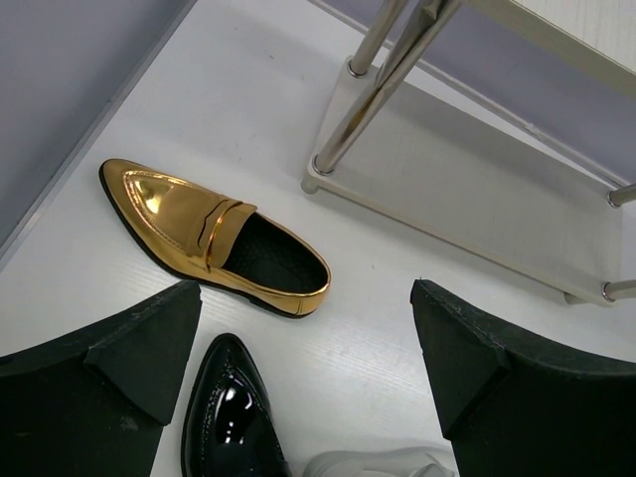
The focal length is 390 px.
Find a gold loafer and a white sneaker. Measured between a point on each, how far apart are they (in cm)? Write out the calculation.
Gold loafer: pixel (209, 238), depth ≈ 40.8 cm
White sneaker: pixel (404, 462), depth ≈ 47.5 cm
Difference across the image ≈ 35.3 cm
Depth difference = 47.5 - 40.8 = 6.7 cm
Distance = √(difference across the image² + depth difference²) = √(35.3² + 6.7²) = 35.9 cm
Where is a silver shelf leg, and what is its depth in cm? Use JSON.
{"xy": [621, 196], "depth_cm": 59.4}
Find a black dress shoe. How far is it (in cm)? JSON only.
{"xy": [231, 441], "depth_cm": 36.7}
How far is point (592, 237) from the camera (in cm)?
57.9
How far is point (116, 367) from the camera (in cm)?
8.9
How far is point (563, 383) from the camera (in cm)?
5.7
